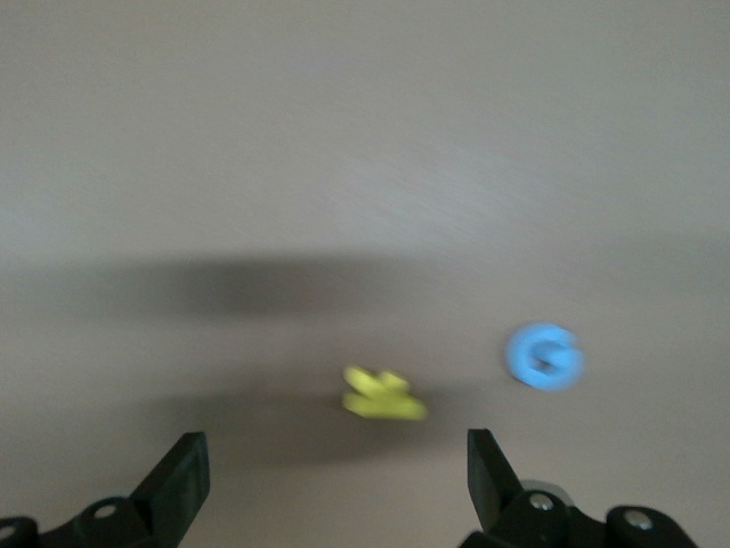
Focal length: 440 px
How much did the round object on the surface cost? The photo can't show what it cost, so I can't tell.
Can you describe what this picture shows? A blurry view shows a small yellow piece and a round blue piece lying on a plain greyish surface, with two black gripper fingers at the bottom edge.
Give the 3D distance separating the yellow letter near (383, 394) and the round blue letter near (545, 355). Approximately 8.3 cm.
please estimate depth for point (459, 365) Approximately 22.1 cm.
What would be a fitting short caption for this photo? Gripper above two small colourful shapes
